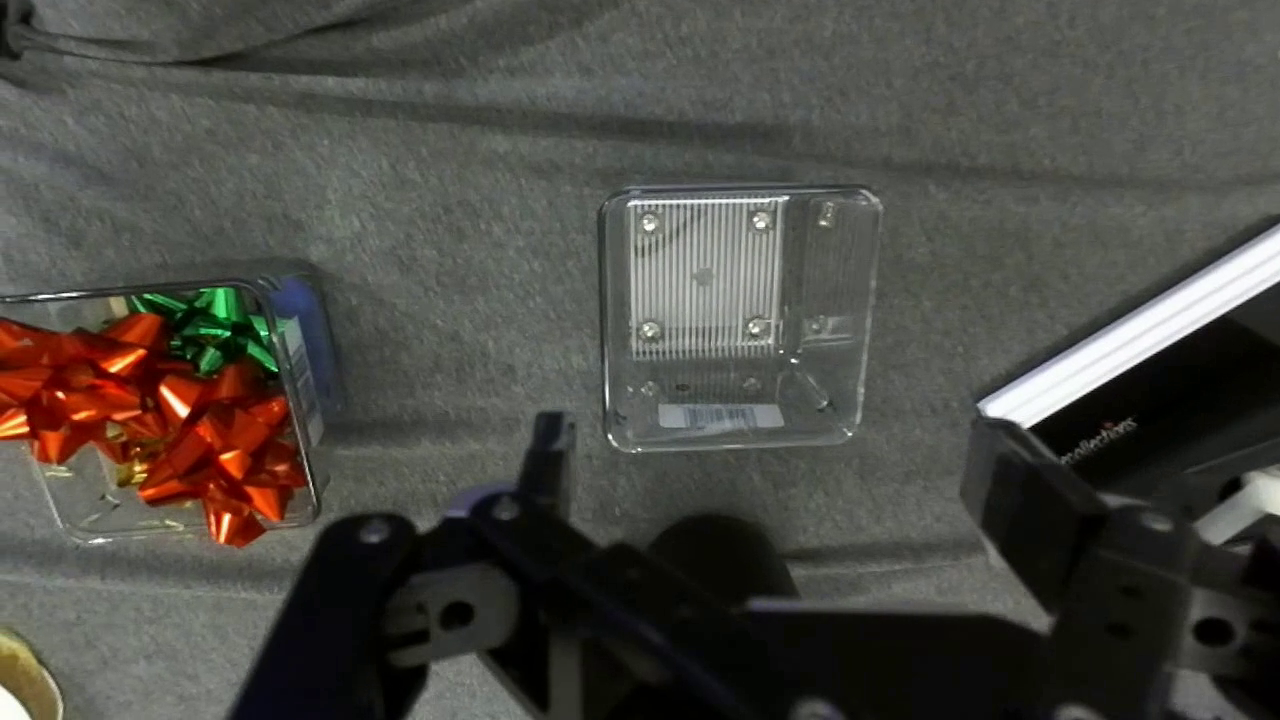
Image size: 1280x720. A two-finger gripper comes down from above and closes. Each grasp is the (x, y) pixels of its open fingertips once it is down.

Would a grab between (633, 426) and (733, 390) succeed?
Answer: No

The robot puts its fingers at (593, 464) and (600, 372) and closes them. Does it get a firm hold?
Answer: No

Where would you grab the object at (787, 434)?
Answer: [[737, 457], [760, 353]]

